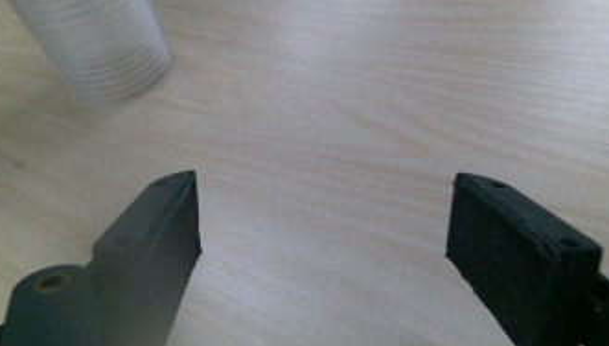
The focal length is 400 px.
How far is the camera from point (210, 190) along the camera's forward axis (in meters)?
0.193

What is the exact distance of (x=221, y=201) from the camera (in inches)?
7.39

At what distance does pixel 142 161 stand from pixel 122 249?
0.509ft

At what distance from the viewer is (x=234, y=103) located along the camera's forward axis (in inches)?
9.07

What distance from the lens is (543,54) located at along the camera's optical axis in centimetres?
22.6

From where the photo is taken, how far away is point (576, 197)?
16.8cm

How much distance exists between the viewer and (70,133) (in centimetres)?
23.3

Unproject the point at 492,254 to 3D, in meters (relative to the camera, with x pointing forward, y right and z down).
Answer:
(0.087, 0.040, 0.018)

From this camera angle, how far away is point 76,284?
0.062m

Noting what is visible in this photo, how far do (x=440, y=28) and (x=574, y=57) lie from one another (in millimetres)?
74

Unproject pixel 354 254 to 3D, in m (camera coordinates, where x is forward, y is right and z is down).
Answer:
(0.163, 0.020, 0.033)

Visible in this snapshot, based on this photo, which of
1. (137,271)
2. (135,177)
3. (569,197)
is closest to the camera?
(137,271)

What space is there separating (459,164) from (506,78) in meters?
0.068

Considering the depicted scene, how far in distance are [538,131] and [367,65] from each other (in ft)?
0.318

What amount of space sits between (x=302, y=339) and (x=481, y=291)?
7.4 centimetres

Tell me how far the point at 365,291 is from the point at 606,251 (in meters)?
0.091

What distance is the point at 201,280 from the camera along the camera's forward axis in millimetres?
163

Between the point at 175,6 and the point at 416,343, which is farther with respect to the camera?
the point at 175,6

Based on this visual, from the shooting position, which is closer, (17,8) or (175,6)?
(17,8)

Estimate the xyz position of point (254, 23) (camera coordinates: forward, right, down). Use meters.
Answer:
(0.283, -0.036, -0.107)

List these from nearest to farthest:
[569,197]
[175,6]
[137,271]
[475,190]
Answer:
[137,271], [475,190], [569,197], [175,6]

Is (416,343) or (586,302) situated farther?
(416,343)

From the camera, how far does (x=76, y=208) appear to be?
0.640 feet
